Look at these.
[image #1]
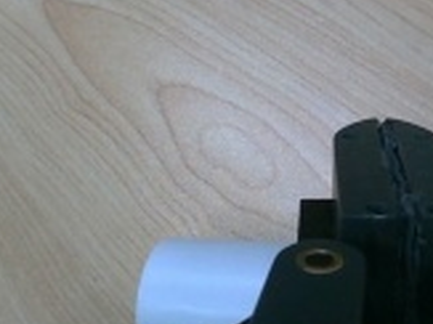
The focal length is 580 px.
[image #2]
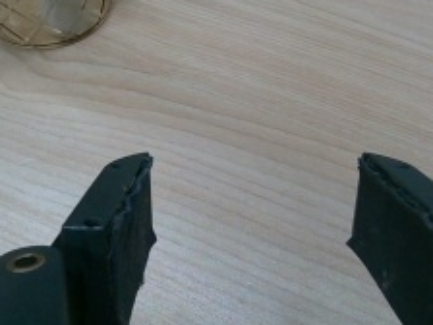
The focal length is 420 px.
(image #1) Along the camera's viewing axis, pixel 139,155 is 15.9 cm out.
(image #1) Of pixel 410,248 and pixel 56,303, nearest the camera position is pixel 410,248.
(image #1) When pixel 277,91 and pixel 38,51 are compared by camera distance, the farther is pixel 38,51.
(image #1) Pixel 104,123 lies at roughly 16.7 cm from the camera.
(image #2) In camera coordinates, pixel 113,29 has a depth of 23.3 cm.
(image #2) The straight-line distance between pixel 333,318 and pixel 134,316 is 6.9 cm.
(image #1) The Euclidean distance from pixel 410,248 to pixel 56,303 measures 9.9 cm.
